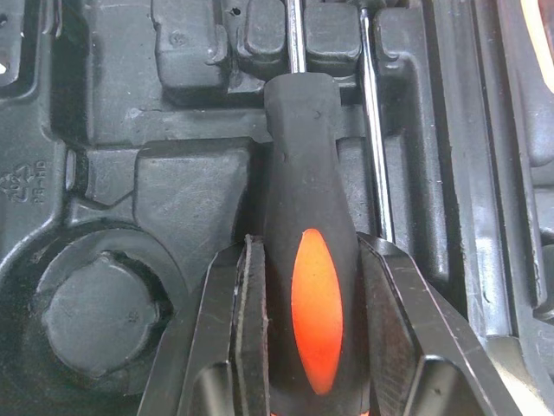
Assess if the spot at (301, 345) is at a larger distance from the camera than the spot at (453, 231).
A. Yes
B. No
B
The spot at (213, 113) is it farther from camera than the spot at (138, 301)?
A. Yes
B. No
A
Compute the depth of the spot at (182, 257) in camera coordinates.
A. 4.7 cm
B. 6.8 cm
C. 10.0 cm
C
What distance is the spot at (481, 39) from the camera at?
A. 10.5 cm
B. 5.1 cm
A
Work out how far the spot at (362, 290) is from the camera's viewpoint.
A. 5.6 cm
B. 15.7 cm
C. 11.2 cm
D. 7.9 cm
D
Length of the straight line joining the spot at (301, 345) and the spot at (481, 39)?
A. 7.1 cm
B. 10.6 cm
B
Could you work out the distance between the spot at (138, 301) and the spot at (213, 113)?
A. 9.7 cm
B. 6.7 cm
B
